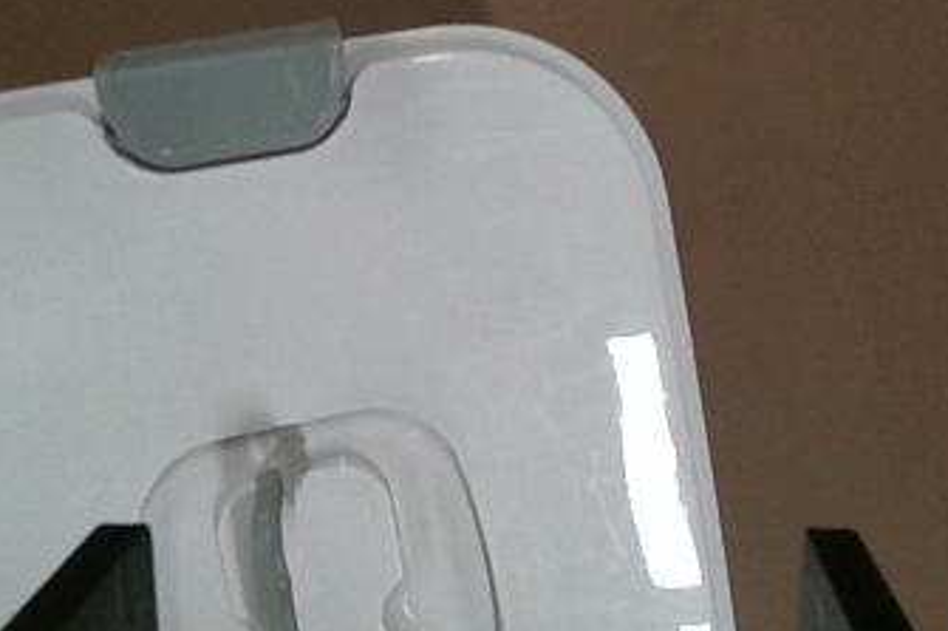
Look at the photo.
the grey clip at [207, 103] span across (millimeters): 32
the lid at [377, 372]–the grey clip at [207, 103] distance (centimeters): 8.8
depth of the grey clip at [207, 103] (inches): 11.3
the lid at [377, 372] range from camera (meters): 0.309
